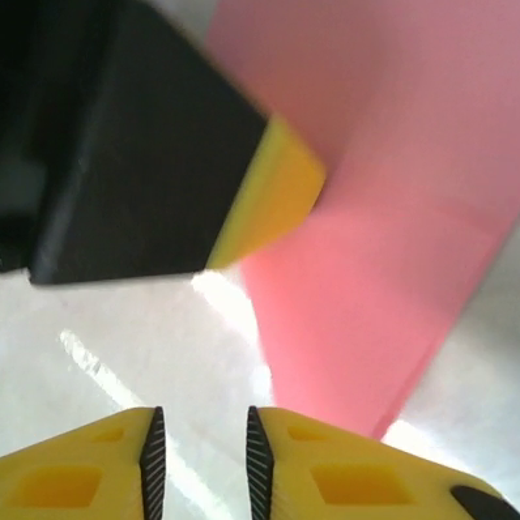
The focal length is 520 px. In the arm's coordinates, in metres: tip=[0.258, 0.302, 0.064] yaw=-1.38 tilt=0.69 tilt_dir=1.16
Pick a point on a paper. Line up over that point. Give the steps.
Paper: at (434, 55)
Spot straight below the gripper: (321, 353)
Gap right in the picture ≈ 0.027 m
Gap up in the picture ≈ 0.073 m
Picture right, in the arm's axes = (cos(yaw), sin(yaw)) = (cos(-1.38), sin(-1.38)) = (0.190, -0.982)
Picture up, in the arm's axes = (-sin(yaw), cos(yaw)) = (0.982, 0.190)
Move = gap right * picture right + gap up * picture up = 0.027 * (0.190, -0.982) + 0.073 * (0.982, 0.190) = (0.077, -0.013) m
Target = tip + move = (0.258, 0.302) + (0.077, -0.013) = (0.335, 0.289) m
Length of the move = sqrt(0.077^2 + (-0.013)^2) = 0.078 m
Lined up before the move (within 0.02 m)? 0.078 >= 0.02, so no
